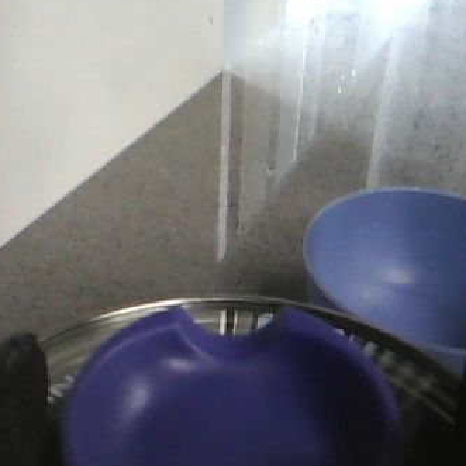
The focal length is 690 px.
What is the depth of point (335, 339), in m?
0.14
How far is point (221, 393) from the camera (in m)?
0.13
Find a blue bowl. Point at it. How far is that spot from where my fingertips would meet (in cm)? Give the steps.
Where the fingertips would meet: at (256, 386), depth ≈ 11.6 cm
Blue bowl: at (252, 442), depth ≈ 12.5 cm
Forward = object depth - fingertip depth = 12.5 - 11.6 = 0.9 cm
Right of the fingertips ≈ -0.1 cm
Down from the fingertips ≈ 1.3 cm
Distance = sqrt(forward^2 + right^2 + down^2) = sqrt(0.9^2 + (-0.1)^2 + 1.3^2) = 1.6 cm
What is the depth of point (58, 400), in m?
0.17
